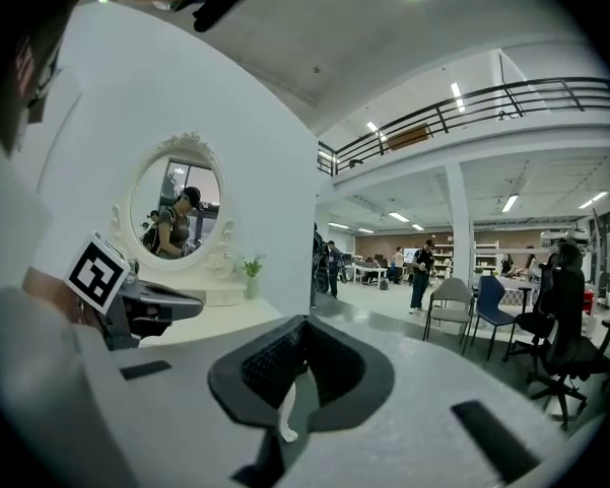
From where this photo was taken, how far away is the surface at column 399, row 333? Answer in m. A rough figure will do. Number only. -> 1.8
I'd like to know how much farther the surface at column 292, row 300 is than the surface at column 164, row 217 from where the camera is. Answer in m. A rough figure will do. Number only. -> 0.4
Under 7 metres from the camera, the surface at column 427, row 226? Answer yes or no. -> yes
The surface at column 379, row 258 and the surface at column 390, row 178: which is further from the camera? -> surface at column 379, row 258
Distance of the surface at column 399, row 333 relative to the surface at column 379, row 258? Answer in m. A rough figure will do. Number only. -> 3.7
